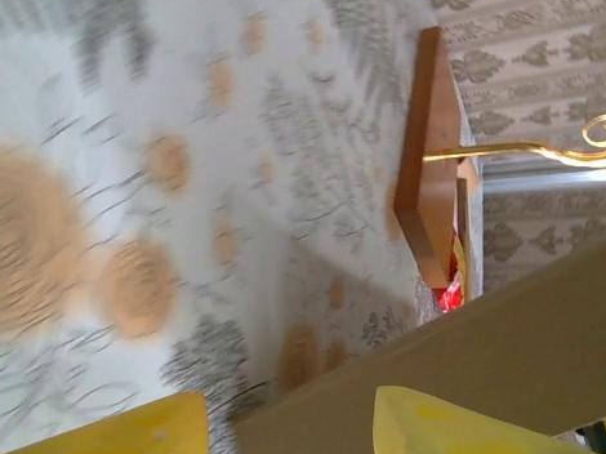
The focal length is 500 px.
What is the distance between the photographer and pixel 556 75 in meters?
0.648

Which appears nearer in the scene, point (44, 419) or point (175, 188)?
point (44, 419)

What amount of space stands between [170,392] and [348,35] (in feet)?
0.763

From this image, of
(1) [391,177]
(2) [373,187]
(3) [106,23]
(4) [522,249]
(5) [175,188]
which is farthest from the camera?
(4) [522,249]

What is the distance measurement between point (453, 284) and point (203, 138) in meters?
0.345

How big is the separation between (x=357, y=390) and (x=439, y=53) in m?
0.377

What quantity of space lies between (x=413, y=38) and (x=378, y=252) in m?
0.225

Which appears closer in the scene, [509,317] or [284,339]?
[509,317]

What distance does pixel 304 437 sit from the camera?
171mm

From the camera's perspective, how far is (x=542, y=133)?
0.773 m

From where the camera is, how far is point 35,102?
0.370 feet

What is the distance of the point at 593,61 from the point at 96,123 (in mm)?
657

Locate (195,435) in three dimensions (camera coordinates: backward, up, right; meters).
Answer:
(-0.084, -0.035, -0.018)

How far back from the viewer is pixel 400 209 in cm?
36.7

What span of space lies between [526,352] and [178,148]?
0.408 ft

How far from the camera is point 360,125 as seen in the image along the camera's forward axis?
0.313m

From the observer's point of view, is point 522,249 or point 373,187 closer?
point 373,187

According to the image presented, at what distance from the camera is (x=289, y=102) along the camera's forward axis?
228 mm

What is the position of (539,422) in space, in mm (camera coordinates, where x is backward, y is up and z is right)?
(-153, -59, 71)

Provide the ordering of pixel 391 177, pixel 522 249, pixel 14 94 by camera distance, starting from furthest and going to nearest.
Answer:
1. pixel 522 249
2. pixel 391 177
3. pixel 14 94

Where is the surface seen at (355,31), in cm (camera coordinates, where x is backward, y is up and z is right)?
(-31.3, 12.1, 3.2)

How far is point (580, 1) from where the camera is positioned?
1.753ft

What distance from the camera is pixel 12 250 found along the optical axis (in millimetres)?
106
